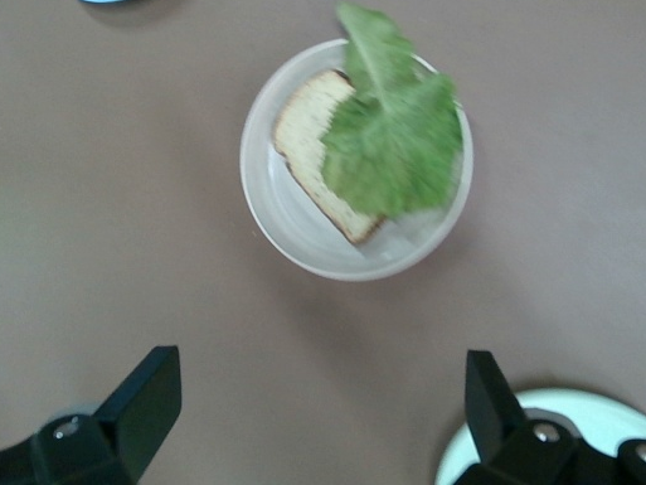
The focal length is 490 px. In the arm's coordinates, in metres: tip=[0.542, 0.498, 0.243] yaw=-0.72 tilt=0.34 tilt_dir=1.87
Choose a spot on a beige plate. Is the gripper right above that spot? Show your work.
Beige plate: pixel (275, 221)
Where the gripper would land: (432, 274)
Error right in the image ≈ -0.134 m
Error up in the image ≈ 0.045 m
Image right, in the arm's axes = (cos(yaw), sin(yaw)) = (cos(-0.72), sin(-0.72)) = (0.752, -0.659)
Image up, in the arm's axes = (-sin(yaw), cos(yaw)) = (0.659, 0.752)
Move = error right × image right + error up × image up = -0.134 × (0.752, -0.659) + 0.045 × (0.659, 0.752) = (-0.071, 0.122) m
Target = tip + move = (0.542, 0.498) + (-0.071, 0.122) = (0.471, 0.620) m
Distance to move = √((-0.071)² + 0.122²) = 0.141 m
Lined up (within 0.02 m)? 0.141 ≥ 0.02, so no
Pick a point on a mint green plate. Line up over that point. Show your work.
Mint green plate: pixel (605, 418)
Where the gripper would land: (432, 274)
Error right in the image ≈ 0.124 m
Error up in the image ≈ -0.097 m
Image right, in the arm's axes = (cos(yaw), sin(yaw)) = (cos(-0.72), sin(-0.72)) = (0.752, -0.659)
Image up, in the arm's axes = (-sin(yaw), cos(yaw)) = (0.659, 0.752)
Move = error right × image right + error up × image up = 0.124 × (0.752, -0.659) + (-0.097) × (0.659, 0.752) = (0.029, -0.155) m
Target = tip + move = (0.542, 0.498) + (0.029, -0.155) = (0.571, 0.343) m
Distance to move = √(0.029² + (-0.155)²) = 0.158 m
Lined up to begin with (within 0.02 m)? 0.158 ≥ 0.02, so no
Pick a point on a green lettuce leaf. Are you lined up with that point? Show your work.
Green lettuce leaf: pixel (394, 139)
Where the gripper would land: (432, 274)
Error right in the image ≈ -0.015 m
Error up in the image ≈ 0.103 m
Image right, in the arm's axes = (cos(yaw), sin(yaw)) = (cos(-0.72), sin(-0.72)) = (0.752, -0.659)
Image up, in the arm's axes = (-sin(yaw), cos(yaw)) = (0.659, 0.752)
Move = error right × image right + error up × image up = -0.015 × (0.752, -0.659) + 0.103 × (0.659, 0.752) = (0.057, 0.087) m
Target = tip + move = (0.542, 0.498) + (0.057, 0.087) = (0.599, 0.585) m
Distance to move = √(0.057² + 0.087²) = 0.104 m
Lined up (within 0.02 m)? 0.104 ≥ 0.02, so no
